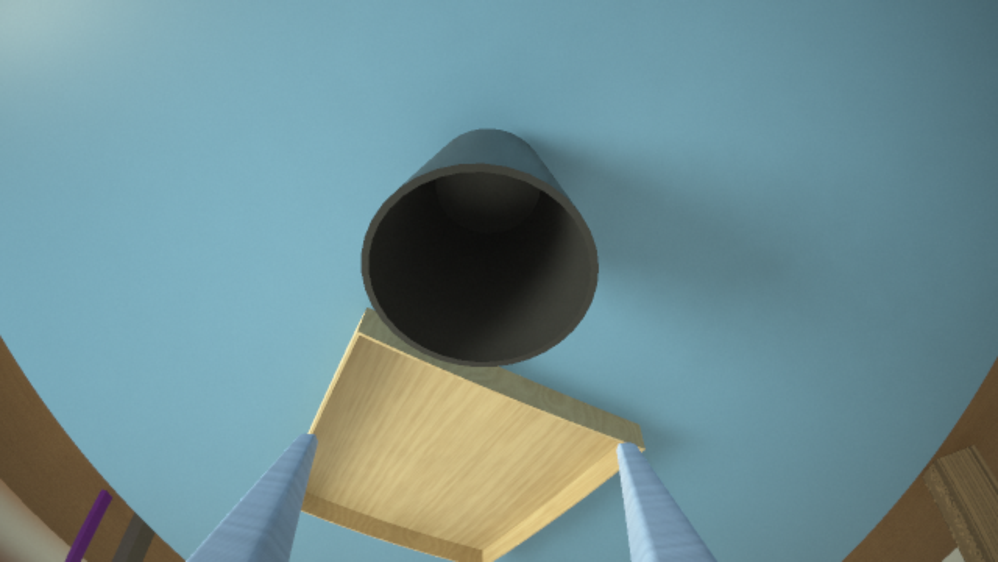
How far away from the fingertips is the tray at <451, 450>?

Approximately 28.0 cm.

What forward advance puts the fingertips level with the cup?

Roughly 14.5 cm ahead of the tips.

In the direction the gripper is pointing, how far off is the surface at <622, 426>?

Close to 16.0 cm.

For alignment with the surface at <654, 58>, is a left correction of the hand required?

no

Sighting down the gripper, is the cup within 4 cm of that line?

yes

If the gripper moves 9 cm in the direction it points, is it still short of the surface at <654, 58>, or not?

yes

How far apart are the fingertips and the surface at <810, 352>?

About 32.6 cm from the surface at <810, 352>.

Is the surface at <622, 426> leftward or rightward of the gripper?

Right, no doubt.

